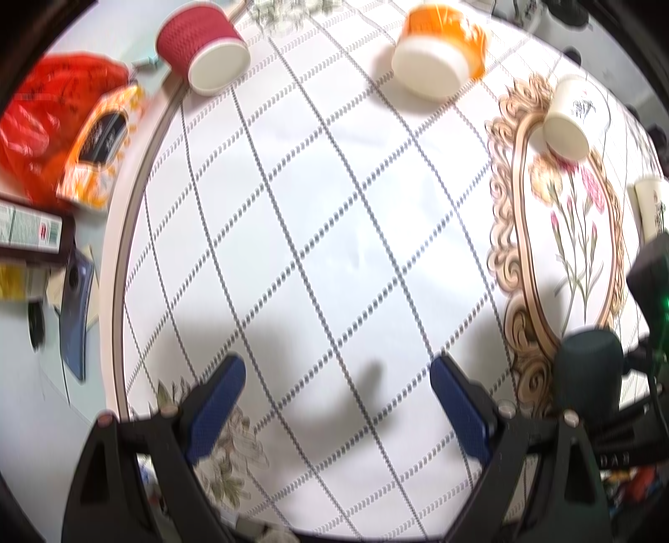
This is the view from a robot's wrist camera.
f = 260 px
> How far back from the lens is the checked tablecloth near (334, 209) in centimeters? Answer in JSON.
{"result_cm": 16.3}
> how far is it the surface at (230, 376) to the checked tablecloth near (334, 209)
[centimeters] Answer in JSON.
{"result_cm": 11.8}
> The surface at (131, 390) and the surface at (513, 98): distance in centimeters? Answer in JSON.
{"result_cm": 46.4}
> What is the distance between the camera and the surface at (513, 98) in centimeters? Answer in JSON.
{"result_cm": 15.5}
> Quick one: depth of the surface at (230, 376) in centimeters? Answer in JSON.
{"result_cm": 9.3}
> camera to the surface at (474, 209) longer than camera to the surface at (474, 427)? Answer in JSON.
{"result": true}
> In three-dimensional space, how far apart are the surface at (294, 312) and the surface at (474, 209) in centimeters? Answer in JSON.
{"result_cm": 14.2}
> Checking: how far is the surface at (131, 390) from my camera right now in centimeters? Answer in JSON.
{"result_cm": 17.0}
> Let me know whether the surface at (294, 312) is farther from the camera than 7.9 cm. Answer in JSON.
{"result": true}
